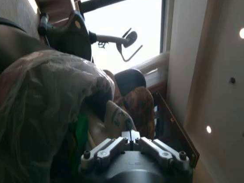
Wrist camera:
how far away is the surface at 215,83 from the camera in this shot 2.515 m
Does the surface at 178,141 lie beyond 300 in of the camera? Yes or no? No
